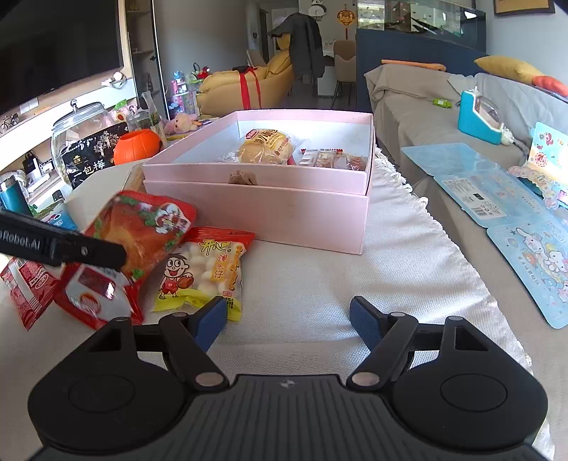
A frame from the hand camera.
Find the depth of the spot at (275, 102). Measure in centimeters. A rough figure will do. approx. 177 centimeters
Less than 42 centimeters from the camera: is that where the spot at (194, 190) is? yes
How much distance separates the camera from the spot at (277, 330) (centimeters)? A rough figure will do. approx. 15 centimeters
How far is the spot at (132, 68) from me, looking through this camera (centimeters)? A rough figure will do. approx. 175 centimeters
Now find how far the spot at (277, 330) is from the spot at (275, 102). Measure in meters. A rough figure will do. approx. 1.94 meters
